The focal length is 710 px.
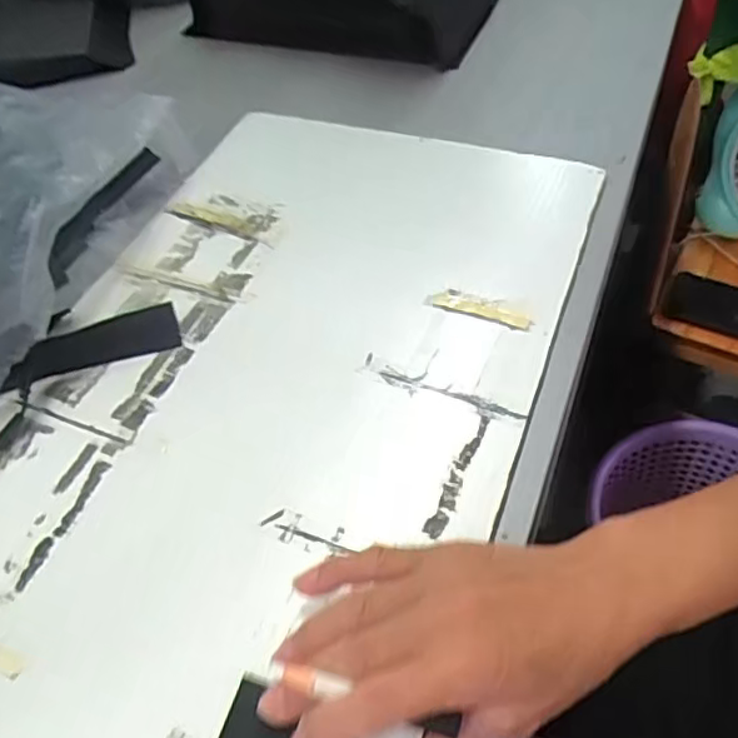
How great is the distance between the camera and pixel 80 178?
461 millimetres

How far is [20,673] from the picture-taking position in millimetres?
340

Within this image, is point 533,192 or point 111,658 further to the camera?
point 533,192

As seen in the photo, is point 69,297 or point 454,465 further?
point 69,297

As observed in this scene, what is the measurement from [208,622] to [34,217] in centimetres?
25.6

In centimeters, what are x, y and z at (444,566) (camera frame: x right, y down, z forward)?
(3.4, 8.8, 31.8)

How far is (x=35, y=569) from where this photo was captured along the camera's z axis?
372mm

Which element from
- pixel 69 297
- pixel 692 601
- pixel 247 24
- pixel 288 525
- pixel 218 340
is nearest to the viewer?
pixel 692 601

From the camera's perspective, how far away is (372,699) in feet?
0.92

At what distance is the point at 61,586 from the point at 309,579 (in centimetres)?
13.1

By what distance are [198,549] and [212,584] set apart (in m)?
0.02

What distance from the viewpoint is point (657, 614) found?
31.0 cm

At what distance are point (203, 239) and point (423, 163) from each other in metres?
0.19

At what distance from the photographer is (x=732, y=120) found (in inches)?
33.03

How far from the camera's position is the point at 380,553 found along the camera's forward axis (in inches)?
13.00

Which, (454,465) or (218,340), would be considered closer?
(454,465)

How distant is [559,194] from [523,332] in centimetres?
17.2

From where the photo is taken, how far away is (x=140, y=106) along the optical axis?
1.746ft

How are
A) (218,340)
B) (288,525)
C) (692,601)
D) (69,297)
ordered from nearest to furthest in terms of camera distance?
(692,601) < (288,525) < (218,340) < (69,297)

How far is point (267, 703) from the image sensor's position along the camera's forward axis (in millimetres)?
316

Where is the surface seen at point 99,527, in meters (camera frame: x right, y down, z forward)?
(-0.144, 0.085, 0.382)

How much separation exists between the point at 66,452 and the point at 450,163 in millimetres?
359

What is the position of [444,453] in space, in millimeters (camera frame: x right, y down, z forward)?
(42, 47, 399)
